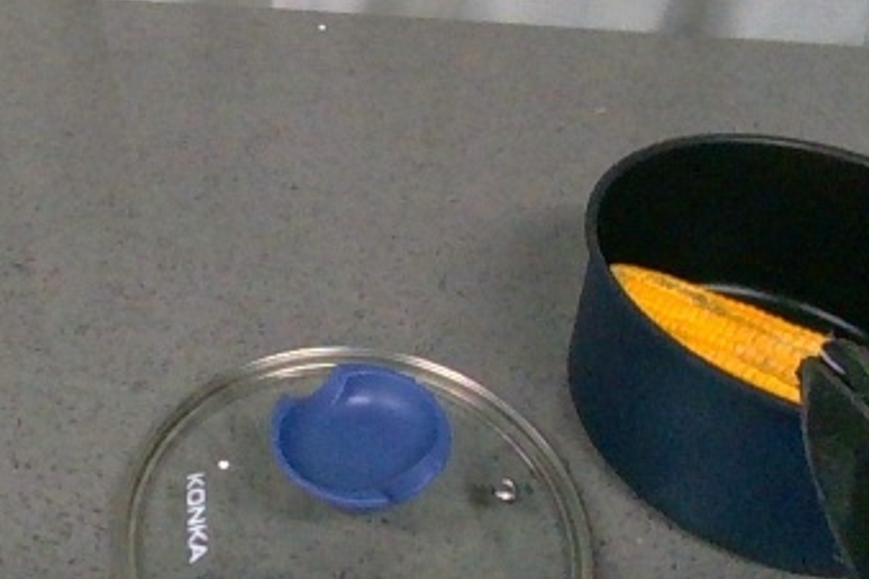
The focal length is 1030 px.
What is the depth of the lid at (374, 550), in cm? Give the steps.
Actual size ≈ 16.3 cm
Edges: (119, 550), (590, 550)
Size in pixels = 590 − 119 = 471 px
Depth = focal length × actual size ÷ size in pixels = 1030 × 16.3 ÷ 471 = 35.6 cm
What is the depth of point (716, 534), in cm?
35.6
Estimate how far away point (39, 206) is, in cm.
53.5
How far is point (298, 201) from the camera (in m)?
0.539
